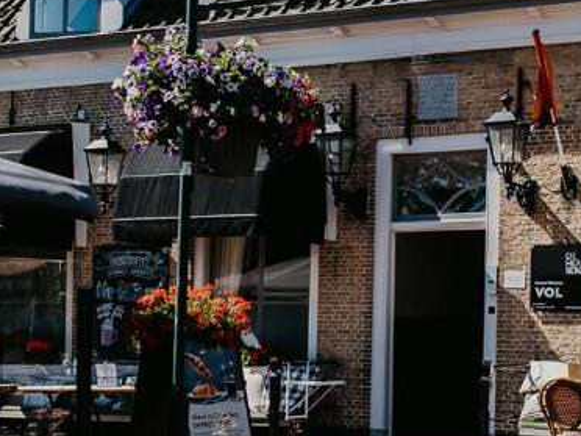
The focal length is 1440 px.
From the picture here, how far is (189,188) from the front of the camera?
9144mm

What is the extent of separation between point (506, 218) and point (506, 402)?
1.91m

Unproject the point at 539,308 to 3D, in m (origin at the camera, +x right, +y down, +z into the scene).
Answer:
(2.55, 0.93, 14.66)

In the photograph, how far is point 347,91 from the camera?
633 inches

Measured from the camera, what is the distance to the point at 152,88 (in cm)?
928

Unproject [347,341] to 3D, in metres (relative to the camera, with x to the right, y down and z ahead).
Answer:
(0.63, 1.35, 15.79)

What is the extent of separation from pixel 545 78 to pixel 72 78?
649 cm

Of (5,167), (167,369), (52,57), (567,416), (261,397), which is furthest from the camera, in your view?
(52,57)

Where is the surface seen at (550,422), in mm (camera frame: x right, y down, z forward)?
(2238, 1761, 12325)

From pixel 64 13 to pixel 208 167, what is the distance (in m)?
9.38

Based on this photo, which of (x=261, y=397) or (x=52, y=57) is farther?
(x=52, y=57)

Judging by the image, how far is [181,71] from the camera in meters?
9.18

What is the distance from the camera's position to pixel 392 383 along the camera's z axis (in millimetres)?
15739

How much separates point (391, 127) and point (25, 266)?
5692 millimetres

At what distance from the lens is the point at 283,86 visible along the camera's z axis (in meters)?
9.47

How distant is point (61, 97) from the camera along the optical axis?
18.3 meters

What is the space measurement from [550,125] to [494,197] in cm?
97

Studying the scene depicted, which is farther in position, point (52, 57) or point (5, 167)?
point (52, 57)

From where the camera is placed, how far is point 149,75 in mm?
9271

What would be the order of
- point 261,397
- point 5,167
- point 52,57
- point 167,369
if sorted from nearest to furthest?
point 5,167 → point 167,369 → point 261,397 → point 52,57

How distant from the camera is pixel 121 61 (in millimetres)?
17757

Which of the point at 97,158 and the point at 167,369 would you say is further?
the point at 97,158

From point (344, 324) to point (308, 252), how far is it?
98 cm
